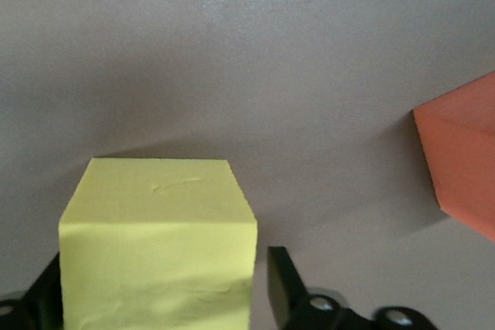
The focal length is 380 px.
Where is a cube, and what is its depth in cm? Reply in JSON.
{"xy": [462, 124], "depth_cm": 15.5}
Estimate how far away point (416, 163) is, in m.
0.188
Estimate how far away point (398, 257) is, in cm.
20.0
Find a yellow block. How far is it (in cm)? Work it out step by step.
Location: (158, 232)
Edge pixels: (60, 255), (254, 255)
Span in the image = 254 − 60 = 194 px
Physical span ≈ 6.0 cm
Depth = focal length × physical span ÷ span in the image = 380 × 6.0 ÷ 194 = 11.8 cm
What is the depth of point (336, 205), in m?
0.188
